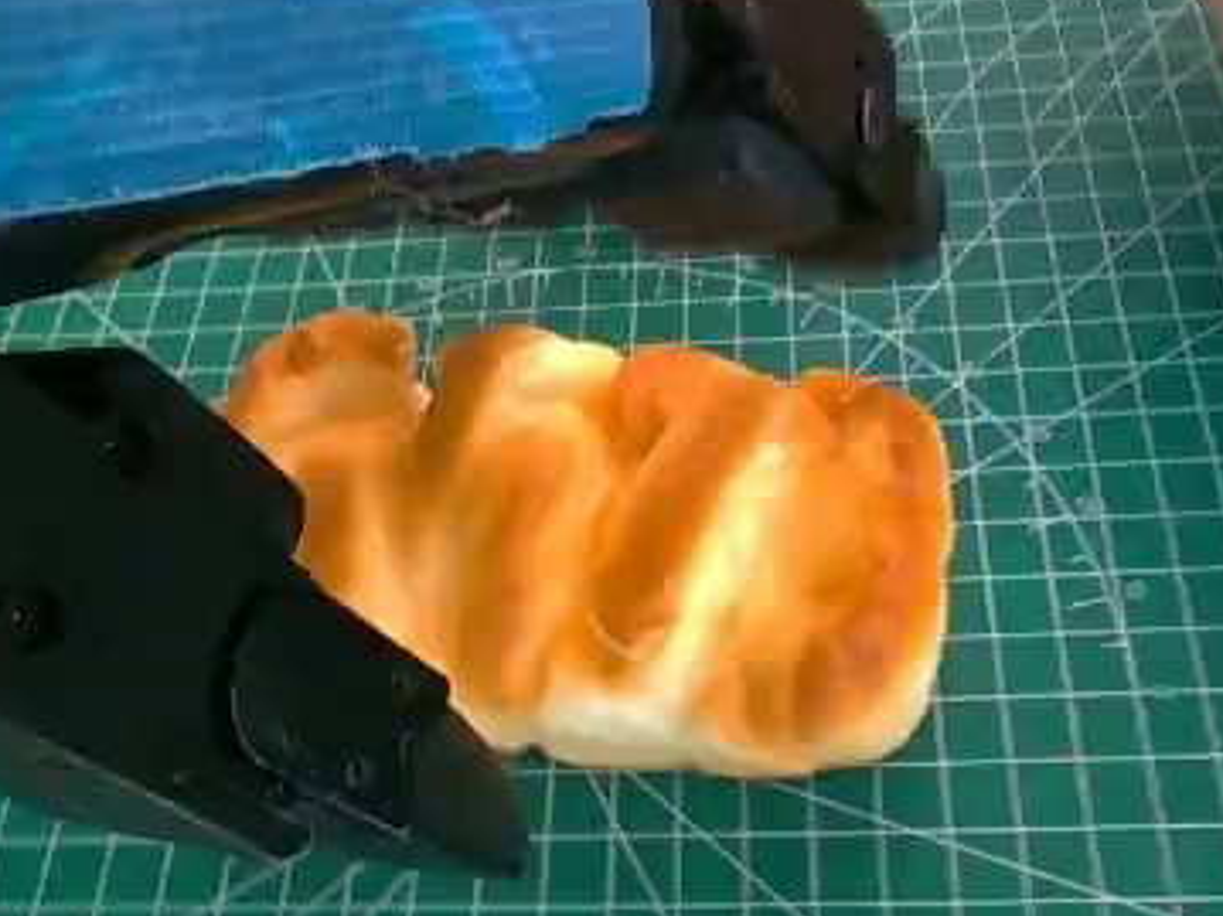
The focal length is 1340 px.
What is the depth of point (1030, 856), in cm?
18.4
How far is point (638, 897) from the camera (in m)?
0.187
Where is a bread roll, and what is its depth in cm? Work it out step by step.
Pixel: (659, 556)
Edges: (553, 753), (607, 348)
Apparent span = √((607 - 553)² + (753 - 348)²) = 409 px
True span ≈ 5.6 cm
Distance = focal length × true span / apparent span = 1340 × 5.6 / 409 = 18.3 cm
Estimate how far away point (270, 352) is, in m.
0.198
